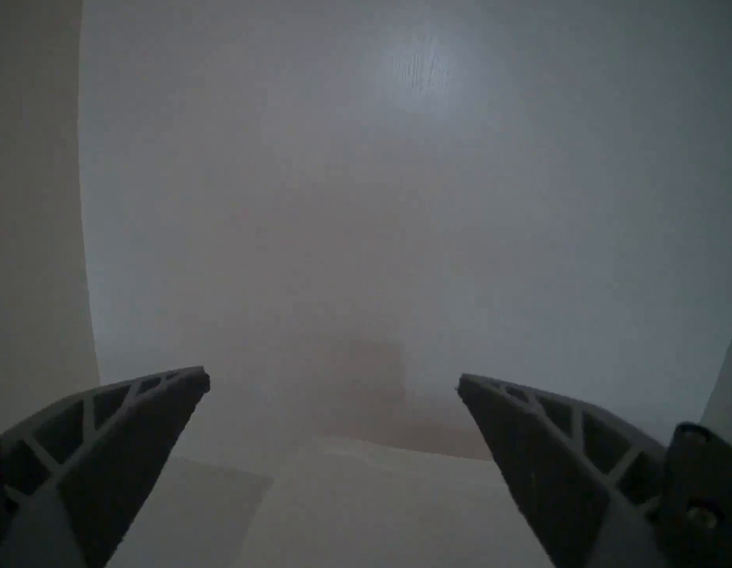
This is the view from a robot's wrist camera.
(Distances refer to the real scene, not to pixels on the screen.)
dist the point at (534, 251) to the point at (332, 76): 32.1 cm
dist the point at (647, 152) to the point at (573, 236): 13.6 cm
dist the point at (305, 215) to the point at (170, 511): 46.0 cm
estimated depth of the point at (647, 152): 42.7 cm
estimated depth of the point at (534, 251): 47.0 cm
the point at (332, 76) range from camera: 42.4 cm
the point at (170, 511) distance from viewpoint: 49.3 cm
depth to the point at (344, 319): 50.9 cm
